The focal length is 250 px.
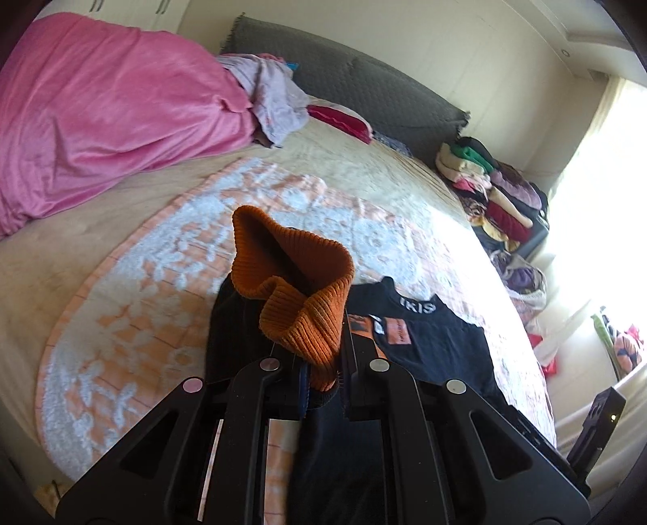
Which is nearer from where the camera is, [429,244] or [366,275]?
[366,275]

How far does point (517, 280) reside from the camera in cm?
128.7

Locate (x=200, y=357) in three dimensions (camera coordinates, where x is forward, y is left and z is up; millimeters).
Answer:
(225, 129, -106)

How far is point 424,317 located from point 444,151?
1.851m

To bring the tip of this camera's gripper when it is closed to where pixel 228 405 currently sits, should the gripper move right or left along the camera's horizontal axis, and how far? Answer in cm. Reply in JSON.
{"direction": "left", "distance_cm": 2.5}

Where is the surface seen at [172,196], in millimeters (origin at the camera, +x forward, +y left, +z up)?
(381, 271, 109)

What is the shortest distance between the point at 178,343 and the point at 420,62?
243.9 cm

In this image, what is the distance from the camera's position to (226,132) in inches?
21.93

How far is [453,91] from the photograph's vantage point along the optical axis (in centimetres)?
166.0

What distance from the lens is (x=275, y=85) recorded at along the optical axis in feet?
2.386

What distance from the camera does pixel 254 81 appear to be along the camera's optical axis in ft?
2.081

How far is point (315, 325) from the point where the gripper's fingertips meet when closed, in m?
0.049

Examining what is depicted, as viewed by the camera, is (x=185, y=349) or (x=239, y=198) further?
(x=239, y=198)

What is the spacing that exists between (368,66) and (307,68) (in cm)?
48.5

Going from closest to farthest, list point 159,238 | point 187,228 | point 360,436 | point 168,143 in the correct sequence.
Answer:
1. point 360,436
2. point 159,238
3. point 187,228
4. point 168,143

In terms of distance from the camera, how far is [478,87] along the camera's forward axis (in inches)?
62.09

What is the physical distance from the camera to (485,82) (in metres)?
1.530

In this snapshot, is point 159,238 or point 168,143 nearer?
point 159,238

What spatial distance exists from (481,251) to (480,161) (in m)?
1.047

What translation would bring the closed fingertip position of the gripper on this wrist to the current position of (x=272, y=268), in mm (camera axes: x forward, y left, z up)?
(-18, 23, 30)

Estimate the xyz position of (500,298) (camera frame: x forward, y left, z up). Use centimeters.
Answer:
(65.7, -57.7, -13.5)

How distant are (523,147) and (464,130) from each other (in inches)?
32.73

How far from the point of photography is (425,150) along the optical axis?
72.02 inches

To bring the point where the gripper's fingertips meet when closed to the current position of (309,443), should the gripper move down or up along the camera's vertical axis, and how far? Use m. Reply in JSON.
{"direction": "down", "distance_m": 0.145}

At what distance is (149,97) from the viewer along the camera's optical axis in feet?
0.946

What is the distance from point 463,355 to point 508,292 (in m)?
1.309

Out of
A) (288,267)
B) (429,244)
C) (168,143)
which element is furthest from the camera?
(429,244)
